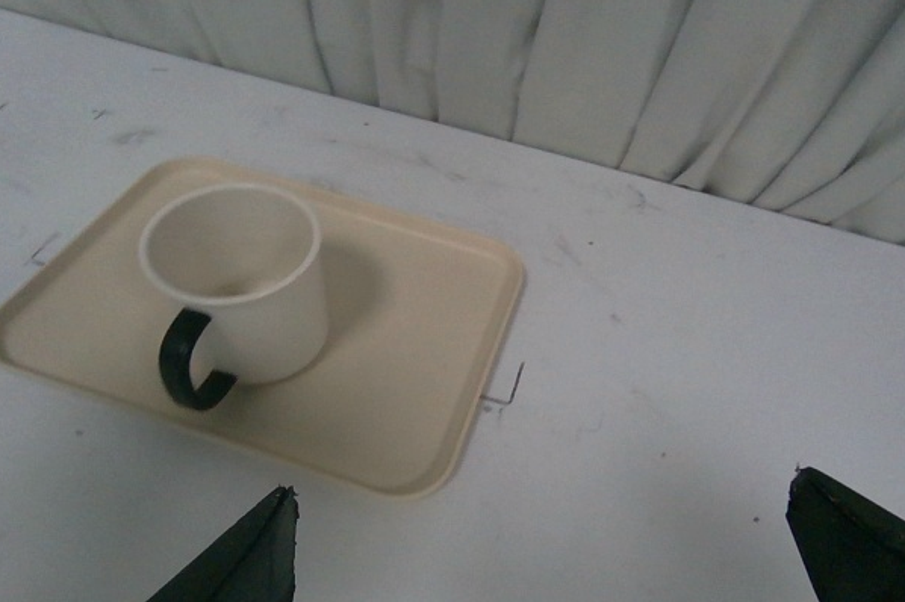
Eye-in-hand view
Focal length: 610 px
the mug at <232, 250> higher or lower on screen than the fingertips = higher
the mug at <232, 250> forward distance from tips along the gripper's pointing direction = 0.279 metres
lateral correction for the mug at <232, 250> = left
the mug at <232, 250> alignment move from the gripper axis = 0.156 metres to the left / 0.061 metres down
